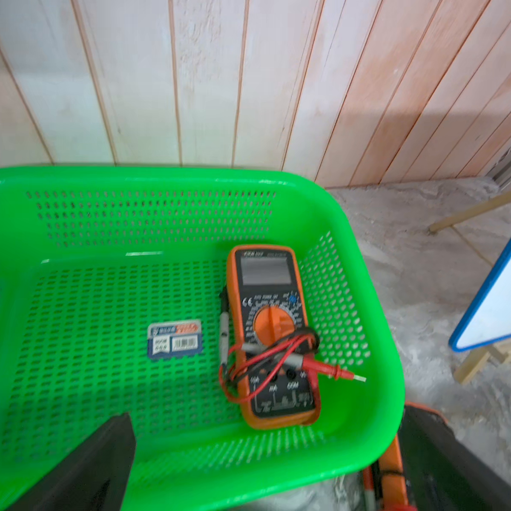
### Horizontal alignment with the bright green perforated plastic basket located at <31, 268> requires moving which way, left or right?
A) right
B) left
B) left

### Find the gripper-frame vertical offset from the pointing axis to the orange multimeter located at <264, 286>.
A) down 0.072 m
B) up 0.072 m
A) down 0.072 m

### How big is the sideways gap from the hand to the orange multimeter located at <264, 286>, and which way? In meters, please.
left 0.003 m

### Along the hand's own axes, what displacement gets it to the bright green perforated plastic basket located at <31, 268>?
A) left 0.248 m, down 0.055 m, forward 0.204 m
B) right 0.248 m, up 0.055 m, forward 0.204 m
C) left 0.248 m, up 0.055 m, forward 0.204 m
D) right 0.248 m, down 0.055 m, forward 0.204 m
A) left 0.248 m, down 0.055 m, forward 0.204 m

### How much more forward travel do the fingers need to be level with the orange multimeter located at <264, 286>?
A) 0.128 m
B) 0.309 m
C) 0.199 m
C) 0.199 m

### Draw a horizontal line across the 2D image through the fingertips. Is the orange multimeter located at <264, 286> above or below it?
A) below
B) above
B) above

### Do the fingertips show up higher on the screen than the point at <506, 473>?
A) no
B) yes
B) yes

